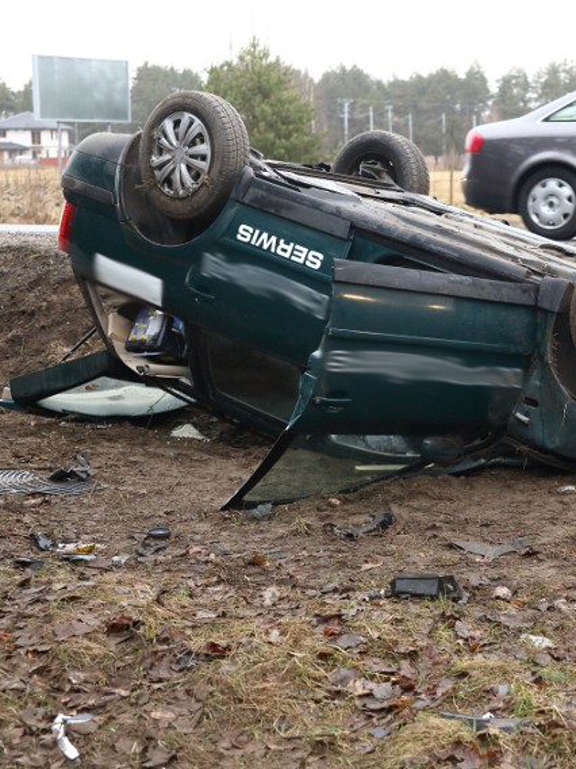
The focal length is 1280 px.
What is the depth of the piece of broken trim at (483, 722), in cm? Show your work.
Opposite edges: (442, 717), (527, 722)
Actual span: about 24.8 cm
Span in the image = sqrt((527 - 442)^2 + (722 - 717)^2) = 85 px
Depth = focal length * actual span / span in the image = 1280 * 24.8 / 85 = 373.5 cm
